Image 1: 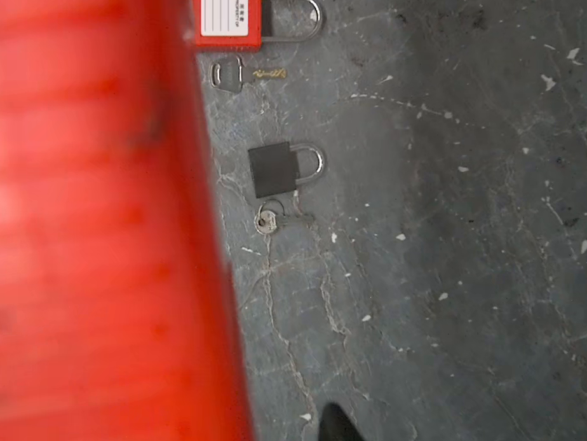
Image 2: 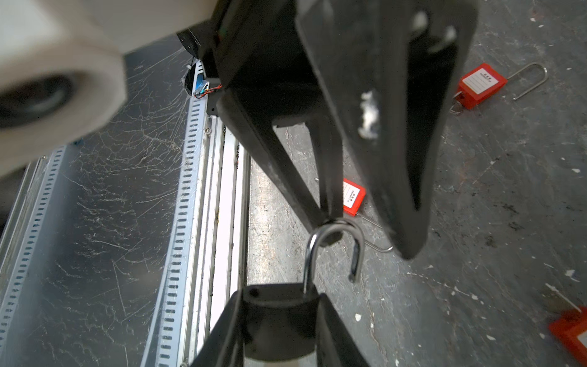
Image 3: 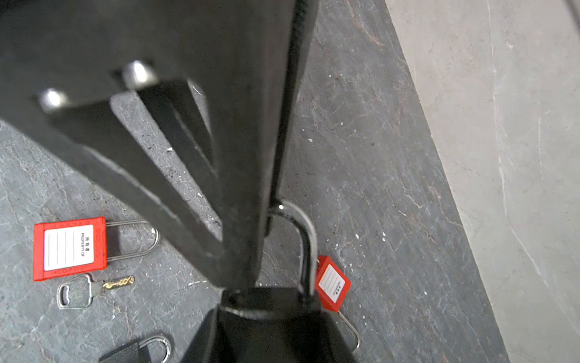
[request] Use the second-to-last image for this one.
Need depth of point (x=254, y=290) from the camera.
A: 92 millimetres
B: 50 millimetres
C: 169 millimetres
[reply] A
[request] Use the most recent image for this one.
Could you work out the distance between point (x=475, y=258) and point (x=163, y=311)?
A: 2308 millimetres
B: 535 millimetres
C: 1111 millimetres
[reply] B
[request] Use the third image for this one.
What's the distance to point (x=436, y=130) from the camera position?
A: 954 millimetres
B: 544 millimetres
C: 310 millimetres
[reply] B
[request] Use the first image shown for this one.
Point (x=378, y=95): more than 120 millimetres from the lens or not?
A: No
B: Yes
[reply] B
